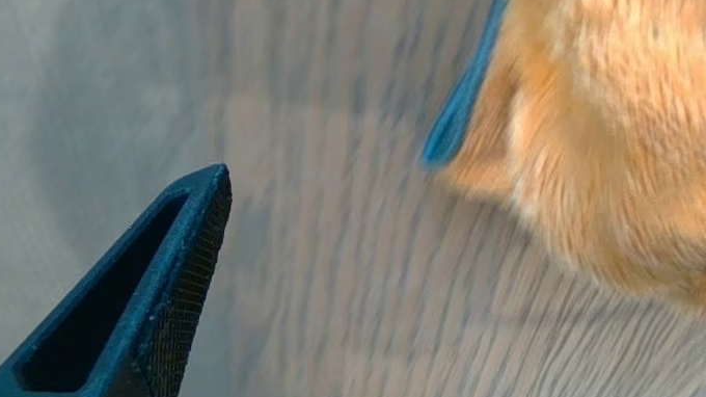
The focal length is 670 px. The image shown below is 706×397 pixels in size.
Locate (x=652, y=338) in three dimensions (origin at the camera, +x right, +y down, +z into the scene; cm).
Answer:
(9.9, 4.6, 21.2)

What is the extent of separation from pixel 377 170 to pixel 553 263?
6.1 centimetres

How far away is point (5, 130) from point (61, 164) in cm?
1.8

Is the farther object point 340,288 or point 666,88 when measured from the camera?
point 340,288

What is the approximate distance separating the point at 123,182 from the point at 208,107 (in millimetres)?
44

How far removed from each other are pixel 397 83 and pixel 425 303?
83 millimetres

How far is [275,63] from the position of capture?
0.178m

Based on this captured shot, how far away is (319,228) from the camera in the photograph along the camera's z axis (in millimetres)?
212

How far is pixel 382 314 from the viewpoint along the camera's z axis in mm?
230

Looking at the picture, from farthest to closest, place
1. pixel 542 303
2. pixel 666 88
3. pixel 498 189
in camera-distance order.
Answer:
pixel 542 303 → pixel 498 189 → pixel 666 88

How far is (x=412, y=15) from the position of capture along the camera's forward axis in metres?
0.160

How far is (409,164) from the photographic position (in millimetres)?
190

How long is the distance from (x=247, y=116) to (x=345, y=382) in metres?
0.118

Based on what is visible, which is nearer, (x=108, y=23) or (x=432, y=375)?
(x=108, y=23)

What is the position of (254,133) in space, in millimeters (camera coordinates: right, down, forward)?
(-27, -18, 194)

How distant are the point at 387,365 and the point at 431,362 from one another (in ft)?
0.055

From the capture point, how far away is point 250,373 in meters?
0.265

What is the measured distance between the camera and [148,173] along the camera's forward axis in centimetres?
21.1

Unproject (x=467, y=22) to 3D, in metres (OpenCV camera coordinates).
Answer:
(0.027, -0.041, 0.159)

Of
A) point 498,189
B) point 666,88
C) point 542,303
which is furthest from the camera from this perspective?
point 542,303

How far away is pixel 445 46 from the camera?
164 mm

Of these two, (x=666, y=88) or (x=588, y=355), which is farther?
(x=588, y=355)

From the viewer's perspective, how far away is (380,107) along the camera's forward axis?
0.588 ft
